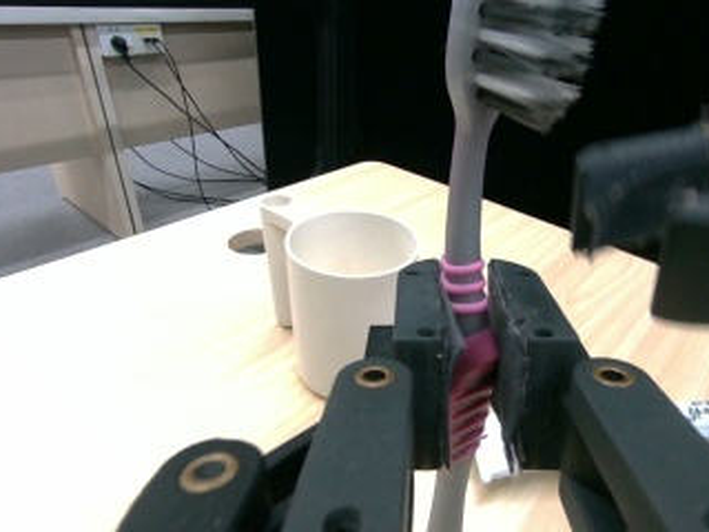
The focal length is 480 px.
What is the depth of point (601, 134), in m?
0.894
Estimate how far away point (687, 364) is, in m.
0.350
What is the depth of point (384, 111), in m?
1.288
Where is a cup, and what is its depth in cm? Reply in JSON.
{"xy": [337, 251], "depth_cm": 30.4}
